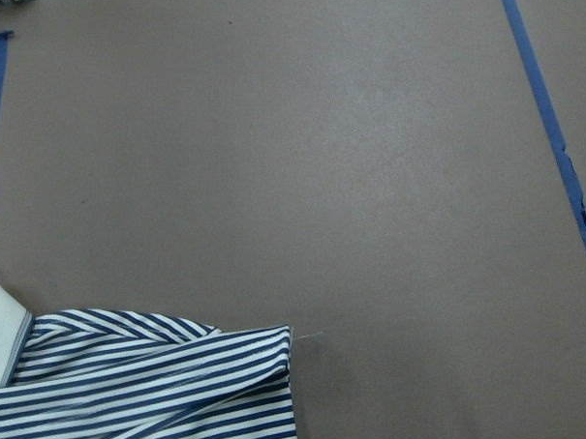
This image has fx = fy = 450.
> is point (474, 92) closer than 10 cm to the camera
nope
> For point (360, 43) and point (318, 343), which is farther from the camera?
point (360, 43)
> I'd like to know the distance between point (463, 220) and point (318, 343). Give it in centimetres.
12.2 cm
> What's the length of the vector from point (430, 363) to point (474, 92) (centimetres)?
19.1 cm
